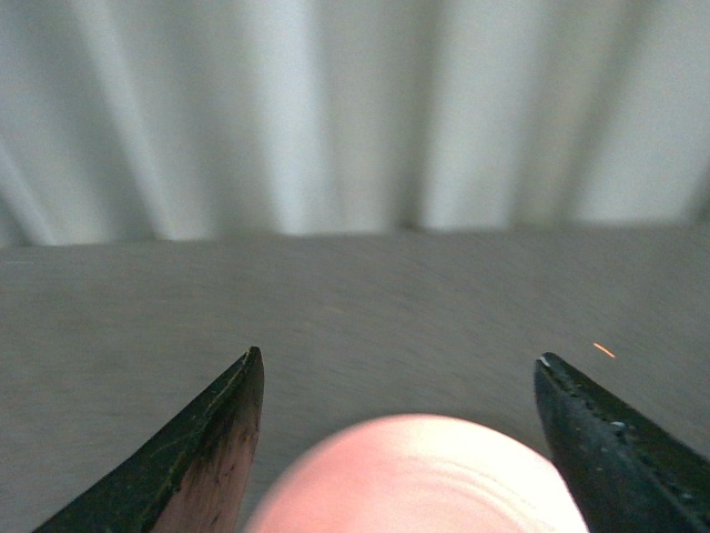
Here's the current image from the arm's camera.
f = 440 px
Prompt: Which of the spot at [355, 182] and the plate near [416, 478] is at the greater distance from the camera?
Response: the spot at [355, 182]

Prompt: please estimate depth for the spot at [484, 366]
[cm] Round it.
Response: 41 cm

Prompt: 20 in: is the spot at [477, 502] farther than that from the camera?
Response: no

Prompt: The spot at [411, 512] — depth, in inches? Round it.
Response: 12 in

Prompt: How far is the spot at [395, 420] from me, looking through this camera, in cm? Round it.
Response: 34 cm

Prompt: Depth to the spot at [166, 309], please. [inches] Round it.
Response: 19 in

